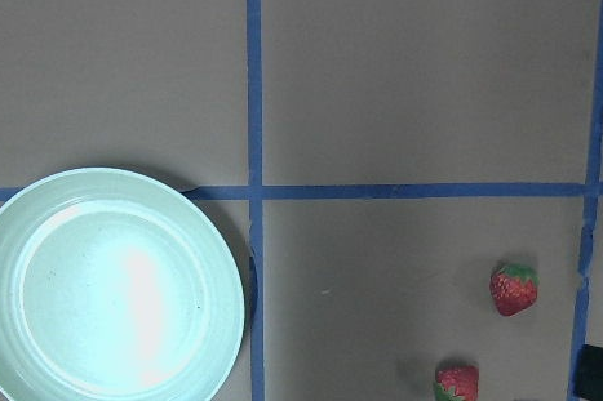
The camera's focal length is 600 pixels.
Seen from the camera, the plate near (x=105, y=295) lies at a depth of 44.0 cm.
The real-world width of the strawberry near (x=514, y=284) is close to 3.1 cm.
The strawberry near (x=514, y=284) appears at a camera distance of 41.0 cm.
